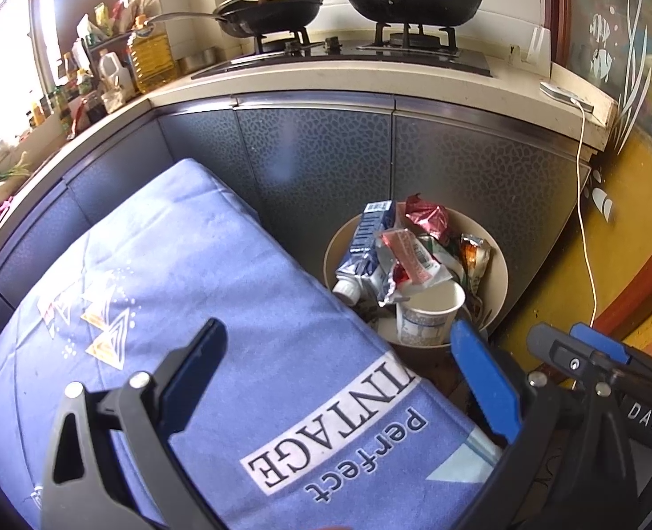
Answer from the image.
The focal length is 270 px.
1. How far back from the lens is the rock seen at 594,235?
I can't tell, because I don't see any rock.
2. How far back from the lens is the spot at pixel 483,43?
53.0 cm
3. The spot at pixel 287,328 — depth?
22.5 cm
